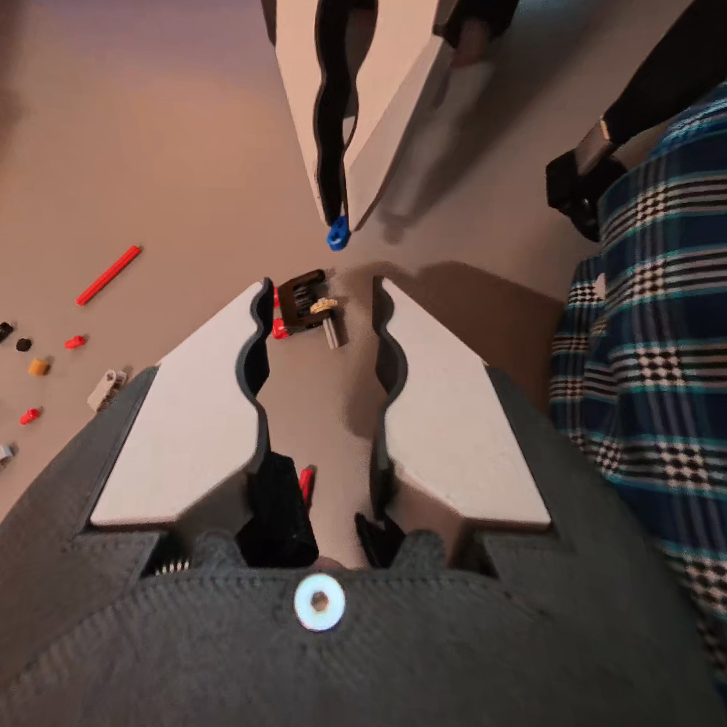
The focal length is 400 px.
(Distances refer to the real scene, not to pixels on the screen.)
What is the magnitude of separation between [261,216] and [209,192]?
39 millimetres

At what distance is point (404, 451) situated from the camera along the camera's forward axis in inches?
2.99

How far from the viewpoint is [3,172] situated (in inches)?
9.63

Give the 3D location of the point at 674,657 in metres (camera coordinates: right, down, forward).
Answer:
(0.036, 0.034, 0.056)

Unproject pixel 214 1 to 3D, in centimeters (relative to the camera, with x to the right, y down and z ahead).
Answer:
(-9.7, -23.6, 22.9)

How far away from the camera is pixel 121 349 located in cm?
20.5

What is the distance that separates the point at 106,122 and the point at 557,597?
322mm

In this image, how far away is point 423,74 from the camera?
113 millimetres

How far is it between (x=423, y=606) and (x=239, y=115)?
0.25 m

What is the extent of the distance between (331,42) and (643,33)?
0.15 meters

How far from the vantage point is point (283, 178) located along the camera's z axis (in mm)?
200

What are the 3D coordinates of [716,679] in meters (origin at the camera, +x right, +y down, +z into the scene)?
(0.073, 0.066, 0.101)

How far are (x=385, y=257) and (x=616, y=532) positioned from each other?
142mm

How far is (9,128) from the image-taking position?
0.25m

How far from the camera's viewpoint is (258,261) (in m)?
0.20

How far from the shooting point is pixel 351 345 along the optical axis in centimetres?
18.2

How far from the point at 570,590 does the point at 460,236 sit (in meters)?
0.15

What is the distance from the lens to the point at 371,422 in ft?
0.58
